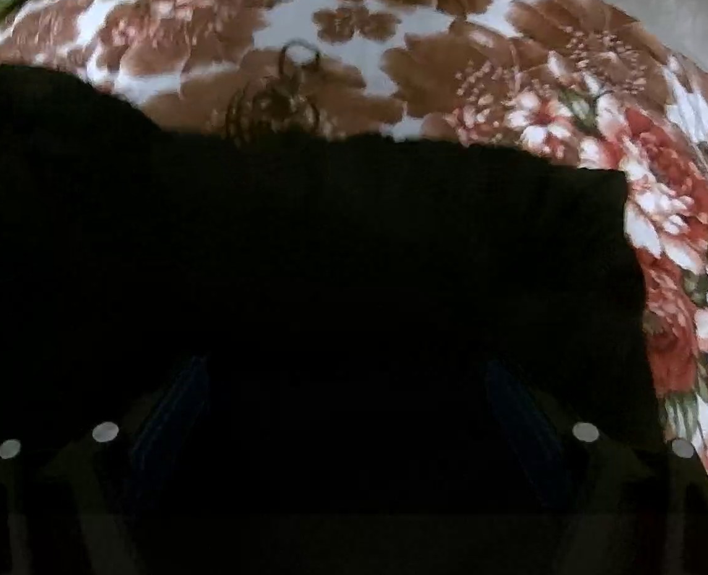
### Depth of the spot at pixel (446,131) from the viewer? (Unit: m) Round it.
Approx. 0.27 meters

### how far past the spot at pixel (646,242) is the floral blanket at (473,43), depth-wise
(Unit: m) Round it.
Approx. 0.05 meters

### Tell me how far into the scene the spot at pixel (349,123) sits, measured from the camera. (Unit: m) Round it.
Approx. 0.26 meters

### How far off is the spot at pixel (548,10) from whoever took this picture? (Unit: m) Round it.
Approx. 0.29 meters

### How far away from the viewer does the spot at pixel (109,36) sit? (Unit: m) Round it.
Approx. 0.28 meters

### Give me the depth of the spot at pixel (537,34). (Unit: m) Round it.
Approx. 0.30 meters

### If I'm looking through this camera, how far away is the spot at pixel (545,135)? (Unit: m) Round it.
Approx. 0.27 meters

